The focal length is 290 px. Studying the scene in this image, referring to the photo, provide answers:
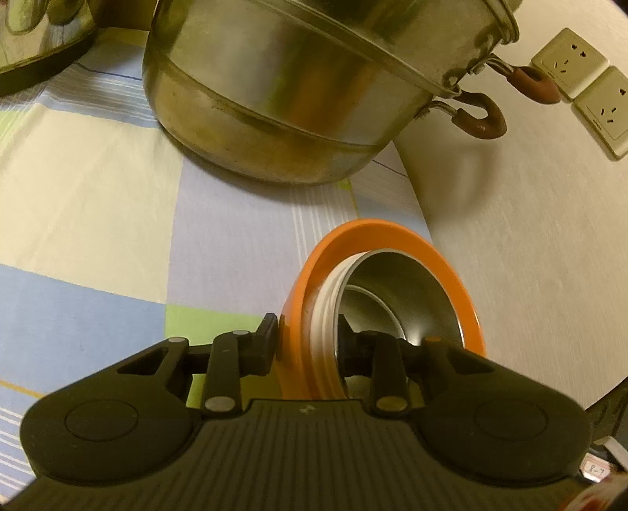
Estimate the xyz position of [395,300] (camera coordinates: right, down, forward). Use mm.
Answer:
(62, 34, 197)

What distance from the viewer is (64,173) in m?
0.154

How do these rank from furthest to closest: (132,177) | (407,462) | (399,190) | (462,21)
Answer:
(399,190), (132,177), (462,21), (407,462)

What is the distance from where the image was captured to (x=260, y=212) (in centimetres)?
23.0

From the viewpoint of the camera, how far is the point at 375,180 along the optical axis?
1.118 feet

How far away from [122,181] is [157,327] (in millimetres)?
110

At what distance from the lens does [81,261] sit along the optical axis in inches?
5.59

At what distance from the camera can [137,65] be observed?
0.232 m

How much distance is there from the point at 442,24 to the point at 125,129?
0.804ft

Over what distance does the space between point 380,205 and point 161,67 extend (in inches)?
10.16

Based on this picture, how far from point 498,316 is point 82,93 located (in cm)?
47.7

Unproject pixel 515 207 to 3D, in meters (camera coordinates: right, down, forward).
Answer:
(0.229, -0.048, 0.261)

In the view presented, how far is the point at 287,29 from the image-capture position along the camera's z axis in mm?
122

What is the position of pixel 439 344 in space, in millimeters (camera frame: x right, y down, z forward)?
(45, 32, 89)

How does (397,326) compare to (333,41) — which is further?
(397,326)

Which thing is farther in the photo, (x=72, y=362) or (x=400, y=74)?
(x=400, y=74)

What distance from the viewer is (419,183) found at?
0.390 meters

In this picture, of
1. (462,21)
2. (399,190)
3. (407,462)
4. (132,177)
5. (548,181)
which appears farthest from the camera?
(399,190)

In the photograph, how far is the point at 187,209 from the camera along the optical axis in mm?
197

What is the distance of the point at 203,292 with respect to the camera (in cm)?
17.7

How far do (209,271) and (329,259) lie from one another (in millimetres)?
84

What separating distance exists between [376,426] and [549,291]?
27.6 cm

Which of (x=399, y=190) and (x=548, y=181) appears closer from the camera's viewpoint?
(x=548, y=181)
